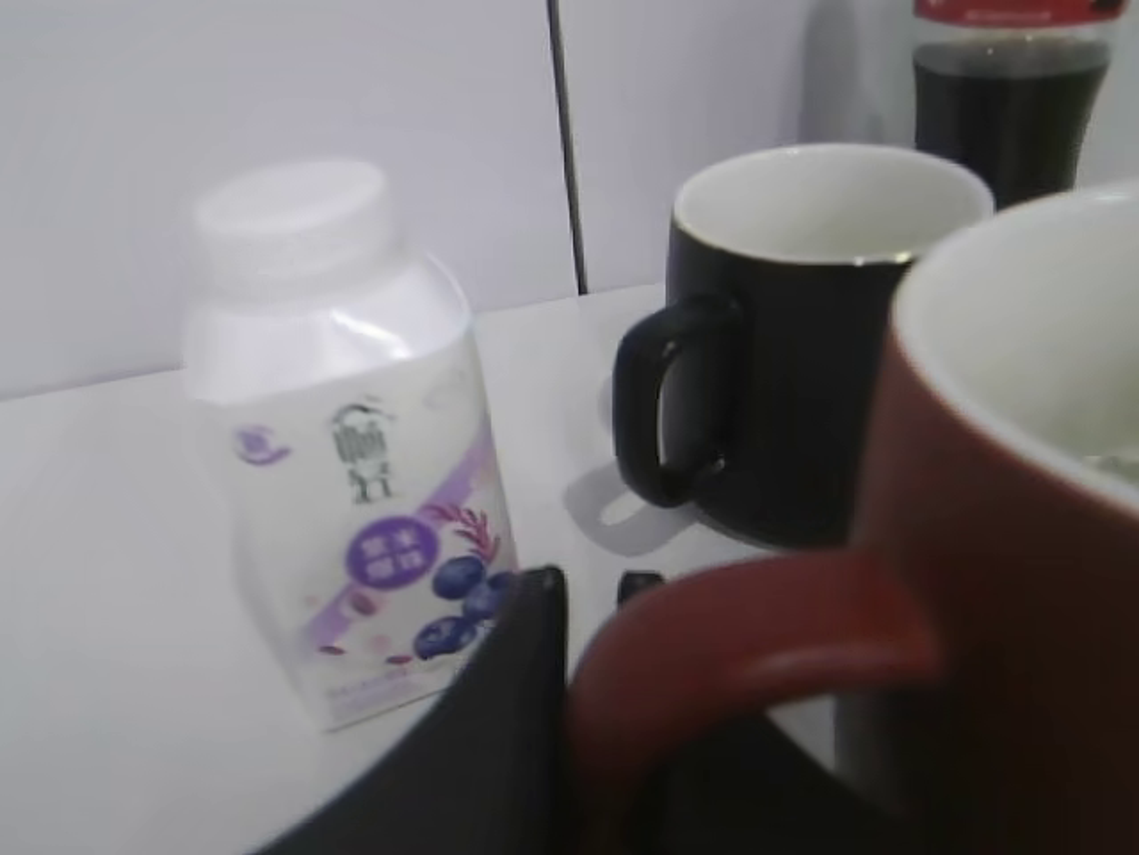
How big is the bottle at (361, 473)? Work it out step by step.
Real size ≈ 12.2 cm
Edges: (280, 168), (420, 694)
Apparent size = √((420 − 280)² + (694 − 168)²) = 544 px
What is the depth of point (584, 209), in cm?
36.9
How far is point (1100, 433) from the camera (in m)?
0.116
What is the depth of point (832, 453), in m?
0.222
